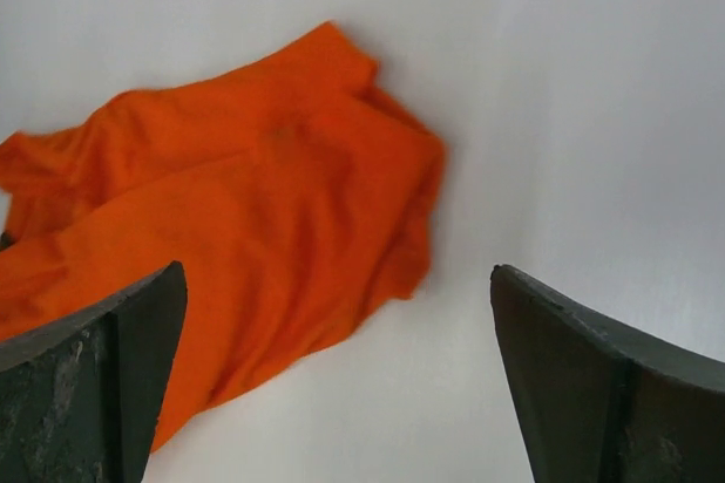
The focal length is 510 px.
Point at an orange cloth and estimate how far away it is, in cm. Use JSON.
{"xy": [256, 172], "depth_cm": 29.0}
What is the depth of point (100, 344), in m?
0.095
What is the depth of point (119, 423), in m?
0.103
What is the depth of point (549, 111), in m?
0.260
